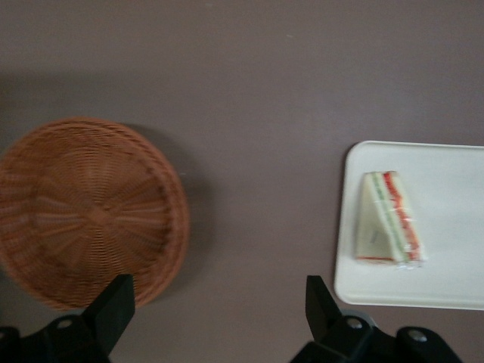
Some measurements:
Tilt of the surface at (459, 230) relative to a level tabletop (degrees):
1
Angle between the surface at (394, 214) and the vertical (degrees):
38
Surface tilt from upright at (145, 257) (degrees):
75
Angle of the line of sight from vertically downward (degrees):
6
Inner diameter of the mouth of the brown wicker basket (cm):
26.6
